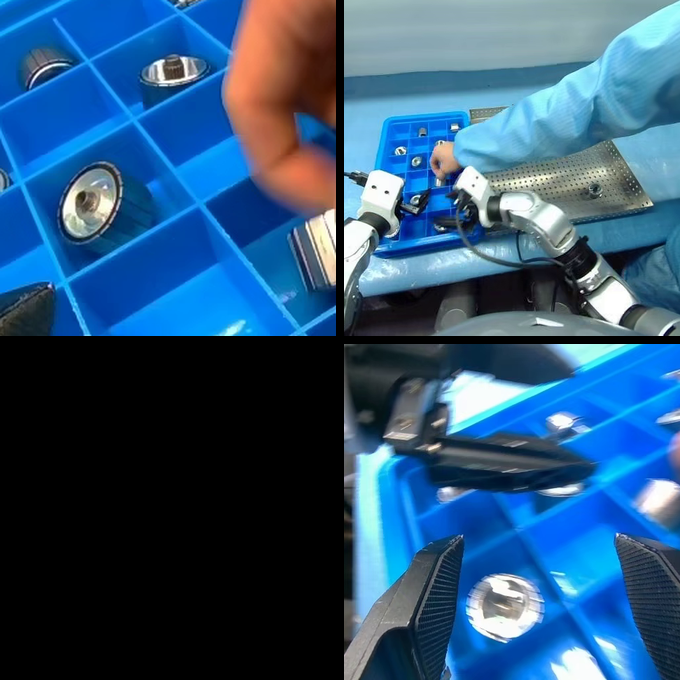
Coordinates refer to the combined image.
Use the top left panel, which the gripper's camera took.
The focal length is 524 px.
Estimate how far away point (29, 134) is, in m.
0.256
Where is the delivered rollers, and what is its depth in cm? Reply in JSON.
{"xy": [98, 203], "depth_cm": 20.5}
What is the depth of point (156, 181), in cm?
23.2
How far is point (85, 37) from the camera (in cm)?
28.8
